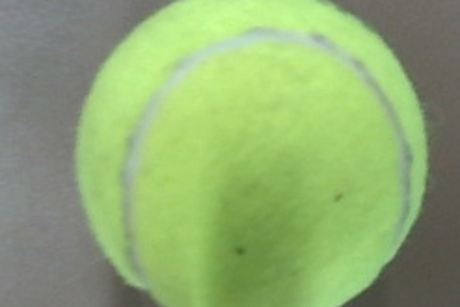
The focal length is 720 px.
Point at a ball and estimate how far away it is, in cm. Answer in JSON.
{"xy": [250, 149], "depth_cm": 11.7}
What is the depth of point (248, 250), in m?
0.123
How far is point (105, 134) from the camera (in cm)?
12.6
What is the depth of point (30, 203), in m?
0.161
